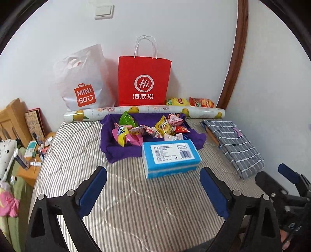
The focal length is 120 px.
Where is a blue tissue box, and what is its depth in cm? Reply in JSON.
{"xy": [171, 153], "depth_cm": 31.6}
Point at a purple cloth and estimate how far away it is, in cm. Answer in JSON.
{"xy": [120, 153], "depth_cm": 34.1}
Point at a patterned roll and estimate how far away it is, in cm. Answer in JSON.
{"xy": [144, 111], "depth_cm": 51.5}
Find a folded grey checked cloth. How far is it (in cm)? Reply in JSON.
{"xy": [233, 143], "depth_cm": 43.9}
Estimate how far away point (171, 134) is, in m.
0.442
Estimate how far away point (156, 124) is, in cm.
47.3
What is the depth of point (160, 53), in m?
0.499
